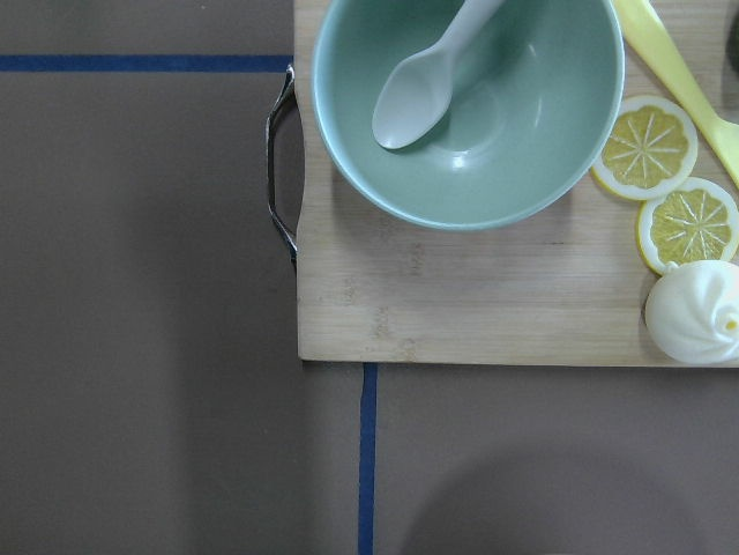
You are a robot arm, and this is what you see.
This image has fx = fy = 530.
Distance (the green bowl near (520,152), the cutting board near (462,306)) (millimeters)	96
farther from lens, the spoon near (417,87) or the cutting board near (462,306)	cutting board
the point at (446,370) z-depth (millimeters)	334
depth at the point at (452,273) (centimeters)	31.5
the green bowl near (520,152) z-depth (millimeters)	271
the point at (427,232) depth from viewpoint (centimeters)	31.3
